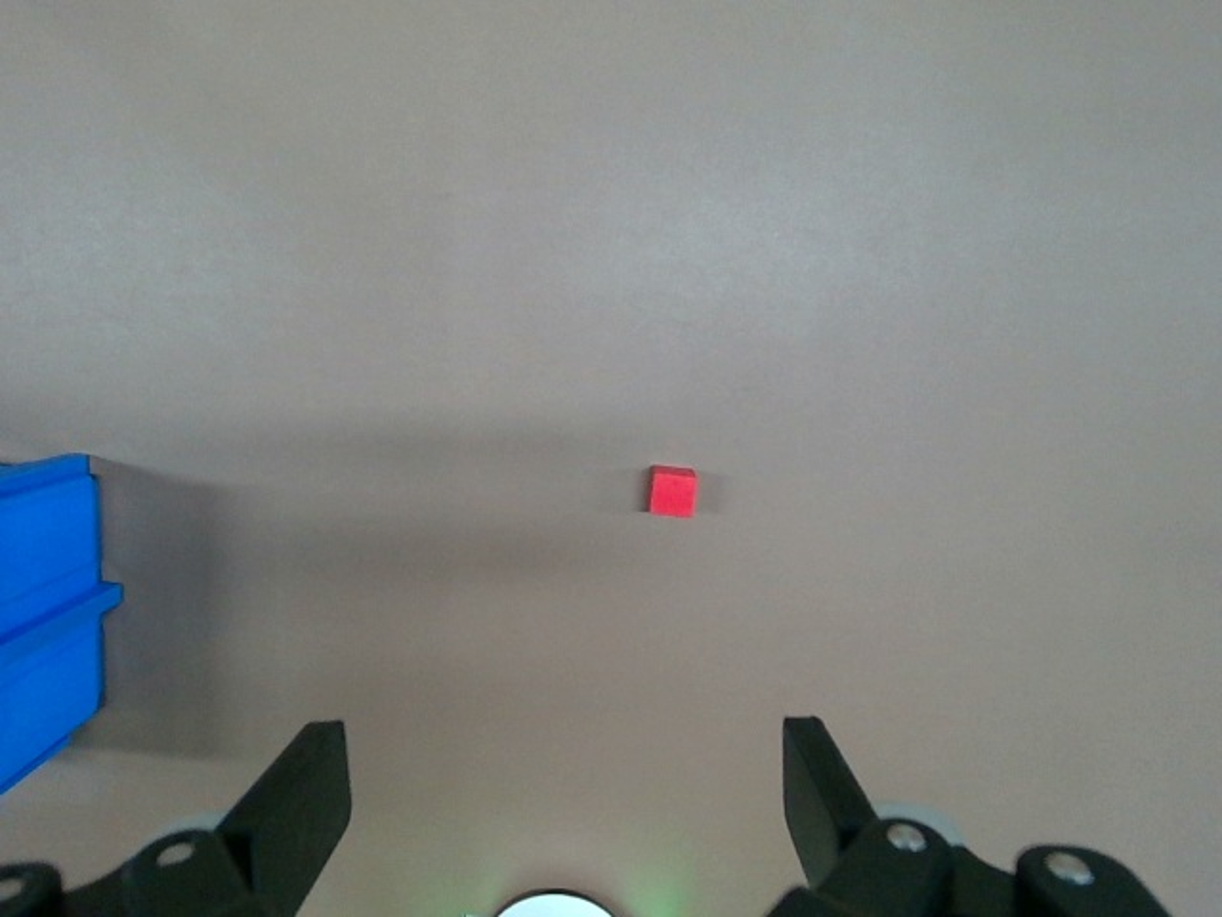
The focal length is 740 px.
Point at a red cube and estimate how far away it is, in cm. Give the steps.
Location: (673, 486)
Edges: (674, 467), (674, 514)
Size in pixels = 514 - 467 = 47 px
Real size ≈ 3.9 cm
Depth = focal length × real size / size in pixels = 740 × 3.9 / 47 = 61.4 cm
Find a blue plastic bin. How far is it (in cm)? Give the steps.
Location: (58, 597)
Edges: (61, 457), (61, 747)
Size in pixels = 747 - 457 = 290 px
Real size ≈ 24.6 cm
Depth = focal length × real size / size in pixels = 740 × 24.6 / 290 = 62.8 cm
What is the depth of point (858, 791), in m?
0.12
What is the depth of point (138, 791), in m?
0.69
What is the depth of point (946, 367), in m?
0.61
